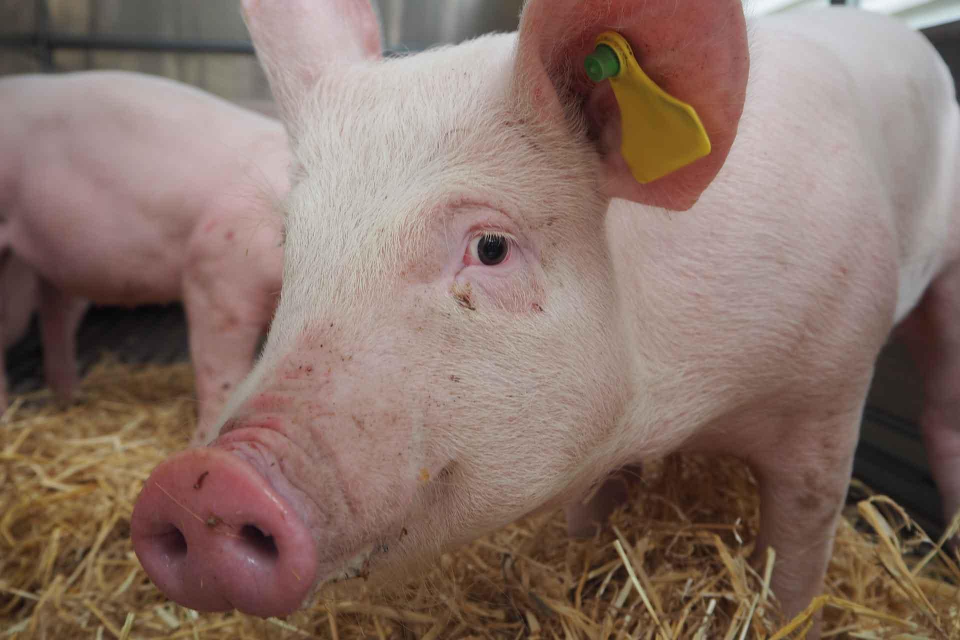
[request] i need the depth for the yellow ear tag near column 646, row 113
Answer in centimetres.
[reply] 44.7
